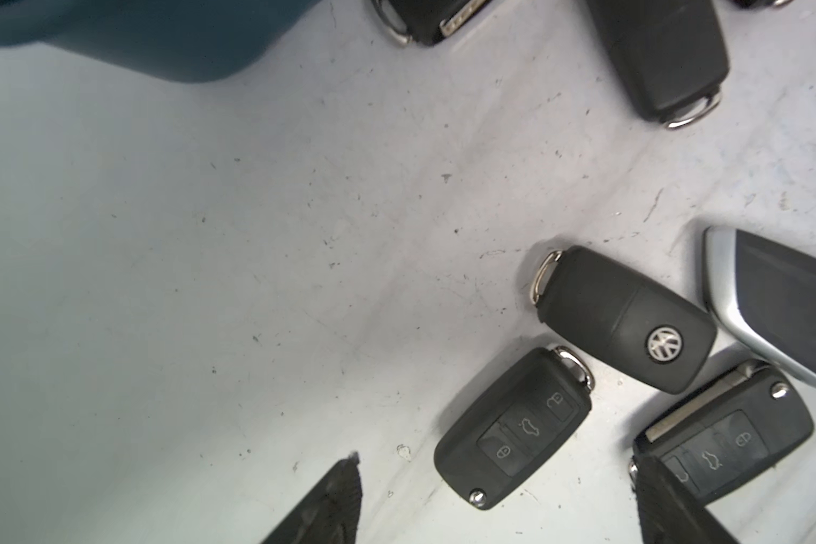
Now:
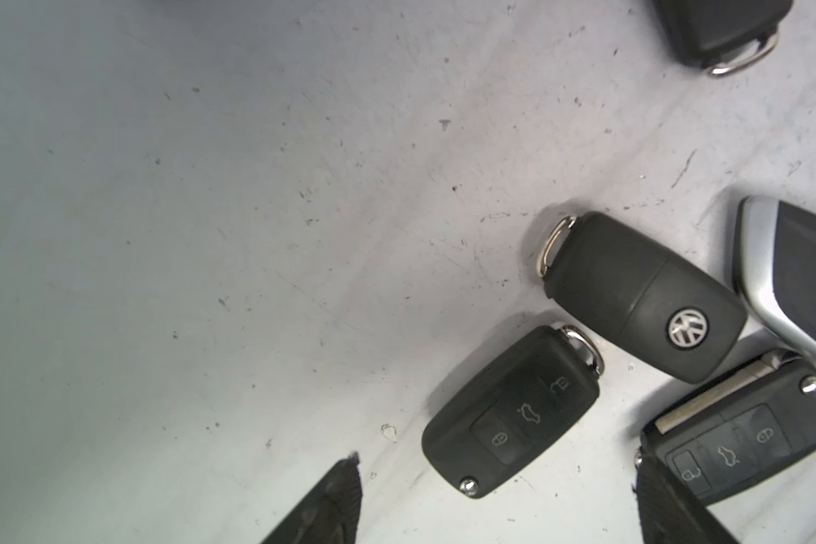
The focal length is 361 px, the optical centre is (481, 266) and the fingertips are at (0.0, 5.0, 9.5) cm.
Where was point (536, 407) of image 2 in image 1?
[535, 421]
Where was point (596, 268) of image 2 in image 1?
[581, 295]
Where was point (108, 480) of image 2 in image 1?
[149, 508]
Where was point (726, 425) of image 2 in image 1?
[707, 431]
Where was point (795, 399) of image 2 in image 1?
[767, 404]
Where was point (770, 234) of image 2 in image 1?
[731, 258]
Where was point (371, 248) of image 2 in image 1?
[386, 285]
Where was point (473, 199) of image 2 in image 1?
[472, 239]
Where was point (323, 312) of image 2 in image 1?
[344, 344]
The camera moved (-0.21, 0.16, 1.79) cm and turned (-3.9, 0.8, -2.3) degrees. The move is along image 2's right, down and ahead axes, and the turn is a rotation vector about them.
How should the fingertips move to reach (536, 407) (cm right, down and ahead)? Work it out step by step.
In image 1: (535, 421)
Lens distortion: small
Corrected for the turn = (535, 421) rotated by (3.9, -0.8, 2.3) degrees = (523, 394)
Parallax in x = 523 − 536 = -13 px
Pixels from centre = 523 − 481 = 42 px
Depth = (focal length × move right − pixels from centre × move ahead) ÷ parallax = (361 × (-0.21) − 42 × 1.79) ÷ (-13) = (-75.81 − 75.18) ÷ (-13) = -150.99 ÷ (-13) = 11.6 cm
Right of the camera ≈ 1.8 cm
Down from the camera ≈ 4.2 cm
From the fingertips = (right, down, depth) − fingertips = (1.8, 4.2, 11.6) − (0.0, 5.0, 9.5) = (1.8, -0.8, 2.1) cm
Between the fingers? no
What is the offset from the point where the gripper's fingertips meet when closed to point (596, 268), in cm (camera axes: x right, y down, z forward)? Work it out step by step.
In image 1: (581, 295)
Lens distortion: small
Corrected for the turn = (581, 295) rotated by (3.9, -0.8, 2.3) degrees = (575, 274)
Parallax in x = 575 − 596 = -21 px
Pixels from centre = 575 − 481 = 94 px
Depth = (focal length × move right − pixels from centre × move ahead) ÷ parallax = (361 × (-0.21) − 94 × 1.79) ÷ (-21) = (-75.81 − 168.26) ÷ (-21) = -244.07 ÷ (-21) = 11.6 cm
Right of the camera = (x − centre x) × depth ÷ focal length = (596 − 481) × 11.6 ÷ 361 = 3.7 cm
Down from the camera = (y − centre y) × depth ÷ focal length = (268 − 266) × 11.6 ÷ 361 = 0.1 cm
From the fingertips = (right, down, depth) − fingertips = (3.7, 0.1, 11.6) − (0.0, 5.0, 9.5) = (3.7, -4.9, 2.1) cm
Between the fingers? no
